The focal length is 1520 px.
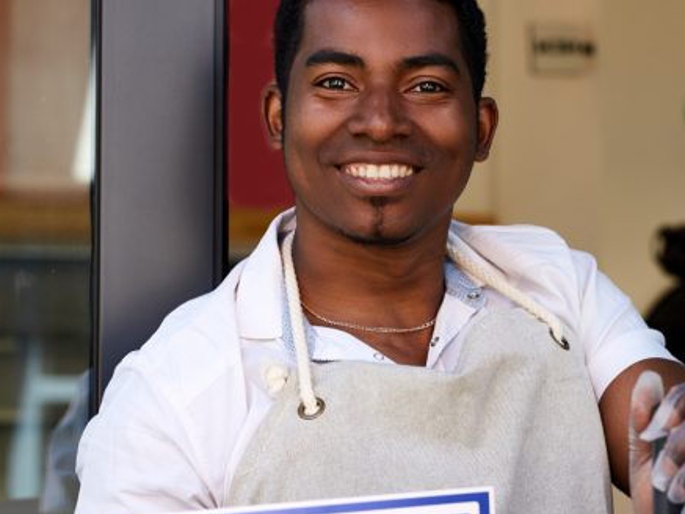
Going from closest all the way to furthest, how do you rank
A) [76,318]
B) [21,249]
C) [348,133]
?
1. [348,133]
2. [76,318]
3. [21,249]

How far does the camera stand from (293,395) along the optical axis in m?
1.22

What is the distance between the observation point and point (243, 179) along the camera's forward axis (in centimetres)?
483

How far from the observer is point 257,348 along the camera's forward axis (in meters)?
1.26

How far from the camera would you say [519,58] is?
578cm

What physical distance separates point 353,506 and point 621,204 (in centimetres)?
434

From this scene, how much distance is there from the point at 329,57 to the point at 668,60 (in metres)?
4.33

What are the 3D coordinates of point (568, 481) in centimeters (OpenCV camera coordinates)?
(19, 19, 128)

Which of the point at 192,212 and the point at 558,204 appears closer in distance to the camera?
the point at 192,212

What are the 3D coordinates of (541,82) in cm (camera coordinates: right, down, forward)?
(74, -65, 568)

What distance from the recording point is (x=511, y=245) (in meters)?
1.40

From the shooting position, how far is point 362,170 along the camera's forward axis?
4.19ft

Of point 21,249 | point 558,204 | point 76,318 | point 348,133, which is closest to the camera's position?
point 348,133

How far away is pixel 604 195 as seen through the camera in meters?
5.30

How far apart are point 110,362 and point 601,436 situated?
0.44 metres

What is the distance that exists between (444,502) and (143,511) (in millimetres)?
237

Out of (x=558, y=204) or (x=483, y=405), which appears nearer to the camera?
(x=483, y=405)

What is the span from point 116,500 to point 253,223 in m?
3.52

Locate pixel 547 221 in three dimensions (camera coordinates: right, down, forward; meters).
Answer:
(0.76, -0.13, 5.63)

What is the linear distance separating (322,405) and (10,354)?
3.86 meters

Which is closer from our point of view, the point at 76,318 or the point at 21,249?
the point at 76,318

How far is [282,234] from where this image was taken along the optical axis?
138 cm

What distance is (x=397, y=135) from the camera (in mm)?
1267
